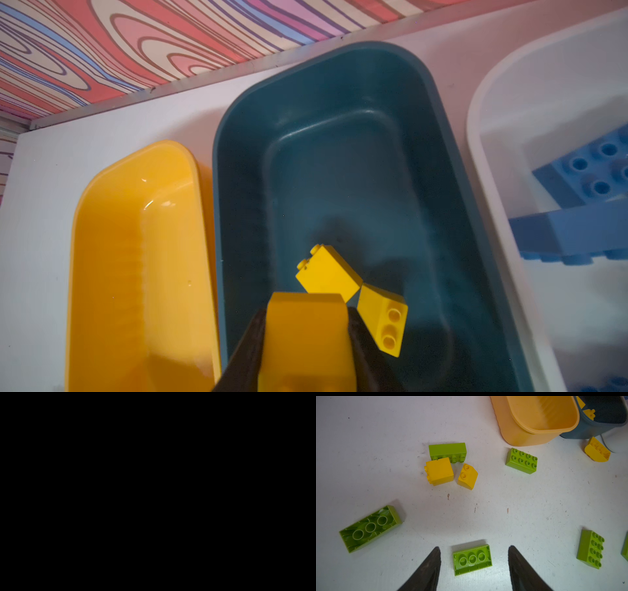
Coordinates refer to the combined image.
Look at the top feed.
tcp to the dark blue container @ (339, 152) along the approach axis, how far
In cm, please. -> 14.3
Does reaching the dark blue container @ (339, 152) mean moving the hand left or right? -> right
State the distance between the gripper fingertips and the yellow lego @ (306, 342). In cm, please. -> 2.2
